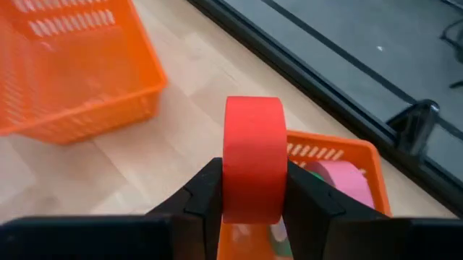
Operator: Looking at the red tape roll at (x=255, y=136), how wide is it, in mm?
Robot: 24 millimetres
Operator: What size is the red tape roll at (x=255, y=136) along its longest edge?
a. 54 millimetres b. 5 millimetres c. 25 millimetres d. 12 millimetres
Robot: a
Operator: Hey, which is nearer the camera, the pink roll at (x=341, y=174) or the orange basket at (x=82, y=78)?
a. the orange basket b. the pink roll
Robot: b
